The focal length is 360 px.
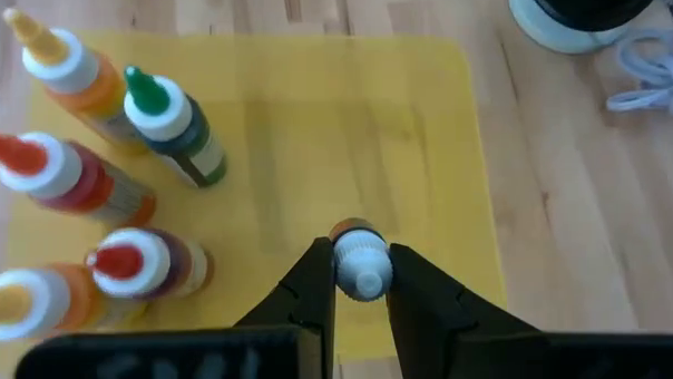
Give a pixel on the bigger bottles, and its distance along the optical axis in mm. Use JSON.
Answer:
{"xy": [118, 191], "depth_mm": 198}

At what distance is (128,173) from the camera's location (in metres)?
0.253

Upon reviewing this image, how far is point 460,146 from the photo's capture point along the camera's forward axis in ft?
0.940

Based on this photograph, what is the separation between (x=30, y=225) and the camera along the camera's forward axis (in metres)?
0.237

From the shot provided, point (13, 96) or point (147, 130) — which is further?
point (13, 96)

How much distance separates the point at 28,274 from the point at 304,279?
13.7cm

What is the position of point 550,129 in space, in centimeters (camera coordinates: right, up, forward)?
(17.7, 4.9, 29.9)

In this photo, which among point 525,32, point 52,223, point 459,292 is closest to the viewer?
point 459,292

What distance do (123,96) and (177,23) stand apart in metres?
0.117

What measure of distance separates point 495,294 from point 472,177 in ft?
0.289

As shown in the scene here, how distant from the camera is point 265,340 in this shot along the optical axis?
3.5 centimetres

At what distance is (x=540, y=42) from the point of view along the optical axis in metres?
0.319

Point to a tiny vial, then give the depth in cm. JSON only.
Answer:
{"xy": [360, 261], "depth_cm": 8.9}

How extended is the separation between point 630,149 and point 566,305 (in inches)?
5.76

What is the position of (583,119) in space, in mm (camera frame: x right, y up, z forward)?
(208, 59, 305)

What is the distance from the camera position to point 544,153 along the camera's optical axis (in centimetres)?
29.3

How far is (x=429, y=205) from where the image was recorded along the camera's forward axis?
0.272 m

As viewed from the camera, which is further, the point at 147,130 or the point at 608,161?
the point at 608,161

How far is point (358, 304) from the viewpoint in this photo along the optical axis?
0.248 metres
